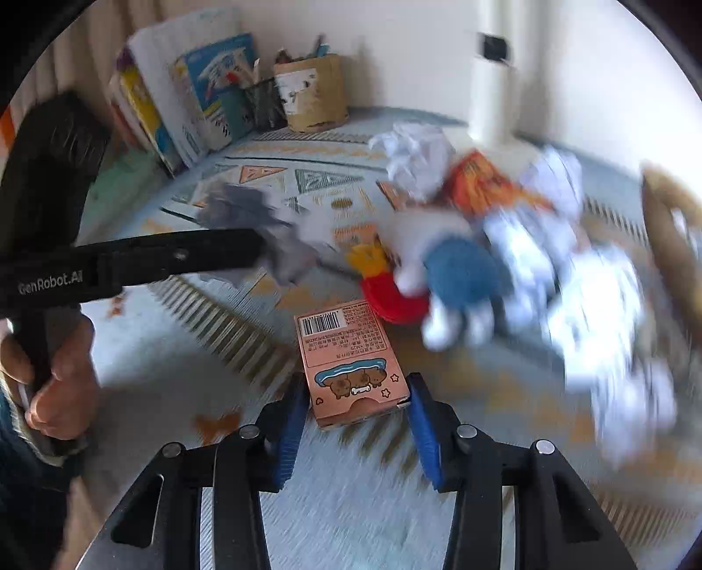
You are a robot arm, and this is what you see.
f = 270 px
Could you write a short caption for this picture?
A gripper closes on a small pink box on a table cluttered with crumpled paper and a plush toy.
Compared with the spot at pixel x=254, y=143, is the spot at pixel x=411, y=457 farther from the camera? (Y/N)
N
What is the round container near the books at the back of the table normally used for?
It is normally used for holding pens and pencils.
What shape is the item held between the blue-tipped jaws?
A rectangular box
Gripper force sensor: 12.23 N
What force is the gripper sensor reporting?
12.23 N
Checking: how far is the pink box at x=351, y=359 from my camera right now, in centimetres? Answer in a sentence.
The depth of the pink box at x=351, y=359 is 11.1 cm.
